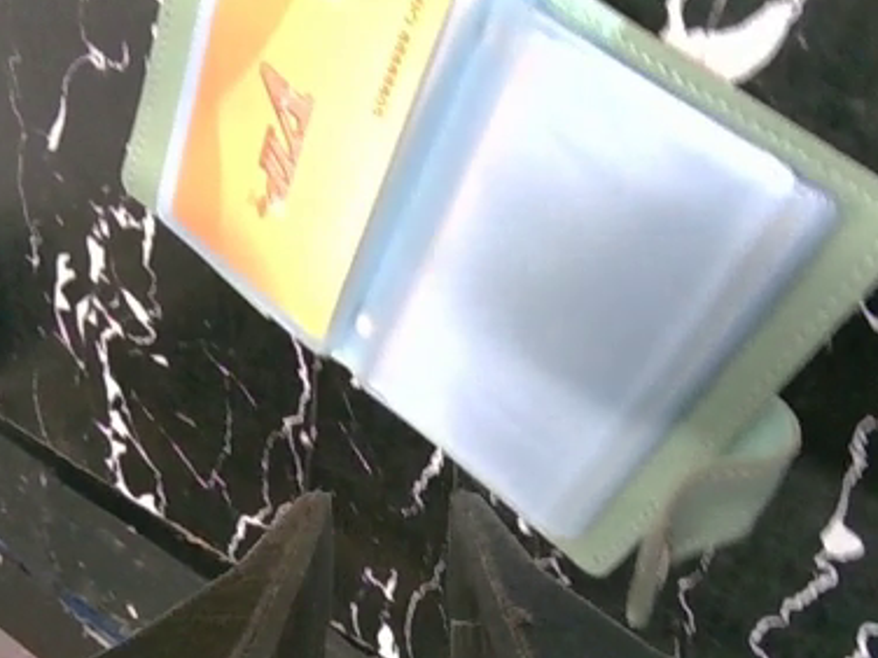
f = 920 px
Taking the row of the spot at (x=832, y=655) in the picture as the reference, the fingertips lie above it.
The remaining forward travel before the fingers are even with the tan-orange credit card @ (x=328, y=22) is 9.2 centimeters.
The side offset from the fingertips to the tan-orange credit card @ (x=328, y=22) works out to 1.3 centimeters to the left.
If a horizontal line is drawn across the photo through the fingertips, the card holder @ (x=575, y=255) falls above it.
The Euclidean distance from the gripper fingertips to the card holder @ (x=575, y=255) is 6.3 centimeters.
